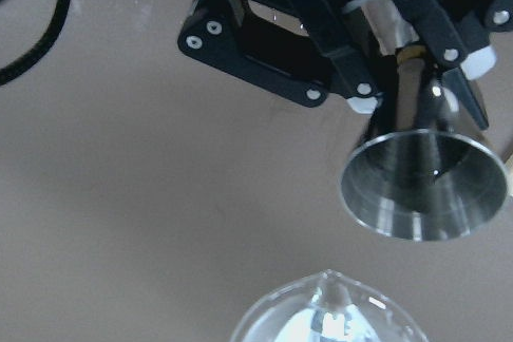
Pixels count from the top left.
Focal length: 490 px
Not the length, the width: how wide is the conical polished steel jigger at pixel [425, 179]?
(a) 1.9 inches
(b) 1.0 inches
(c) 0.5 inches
a
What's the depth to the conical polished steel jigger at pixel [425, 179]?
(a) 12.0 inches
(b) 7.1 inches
b
